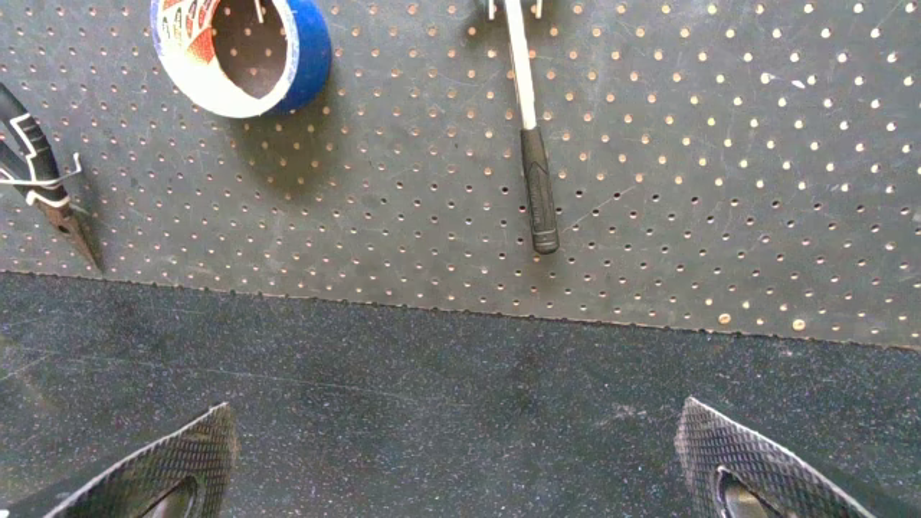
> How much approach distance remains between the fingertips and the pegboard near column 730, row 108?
23 cm from the fingertips.
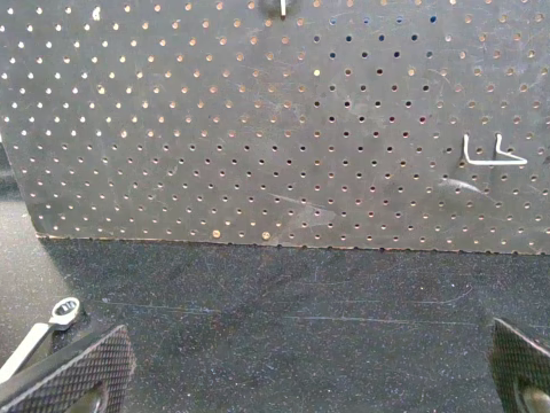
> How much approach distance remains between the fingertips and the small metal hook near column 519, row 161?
24 cm from the fingertips.
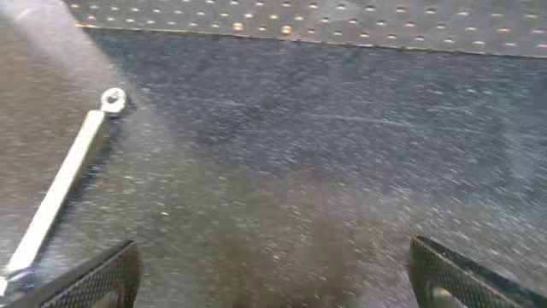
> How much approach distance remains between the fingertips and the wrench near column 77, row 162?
12 cm from the fingertips.
